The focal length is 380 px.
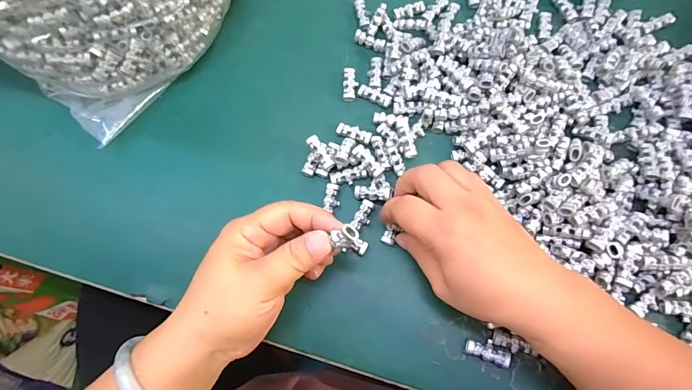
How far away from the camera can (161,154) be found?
323 millimetres

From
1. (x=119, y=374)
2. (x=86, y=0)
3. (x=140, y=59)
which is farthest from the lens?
(x=140, y=59)

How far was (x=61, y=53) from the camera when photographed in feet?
0.952

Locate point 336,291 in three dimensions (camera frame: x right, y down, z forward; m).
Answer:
(-0.007, 0.073, 0.290)

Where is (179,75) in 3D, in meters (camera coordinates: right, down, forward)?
(-0.150, -0.108, 0.344)

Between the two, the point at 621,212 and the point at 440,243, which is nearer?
the point at 440,243

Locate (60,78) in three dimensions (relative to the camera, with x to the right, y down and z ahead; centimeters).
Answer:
(-23.4, -9.5, 31.3)

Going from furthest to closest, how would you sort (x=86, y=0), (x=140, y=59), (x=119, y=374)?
(x=140, y=59) > (x=86, y=0) > (x=119, y=374)

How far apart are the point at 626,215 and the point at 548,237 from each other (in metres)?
0.061

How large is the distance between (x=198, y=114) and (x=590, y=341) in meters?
0.330

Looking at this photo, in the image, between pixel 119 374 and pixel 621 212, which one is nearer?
pixel 119 374

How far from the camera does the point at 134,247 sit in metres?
0.303

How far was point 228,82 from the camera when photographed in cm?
35.1

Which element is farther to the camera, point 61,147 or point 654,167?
point 61,147

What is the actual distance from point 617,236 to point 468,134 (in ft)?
0.426

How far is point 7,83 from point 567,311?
482 mm

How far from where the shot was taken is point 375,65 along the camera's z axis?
1.121 ft

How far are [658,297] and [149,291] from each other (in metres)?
0.373

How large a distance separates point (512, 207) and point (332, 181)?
0.466ft

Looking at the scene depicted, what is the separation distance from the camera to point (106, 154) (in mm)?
319

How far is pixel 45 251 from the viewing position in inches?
11.86

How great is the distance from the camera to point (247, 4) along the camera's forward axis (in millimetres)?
376

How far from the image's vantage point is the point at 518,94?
312 mm
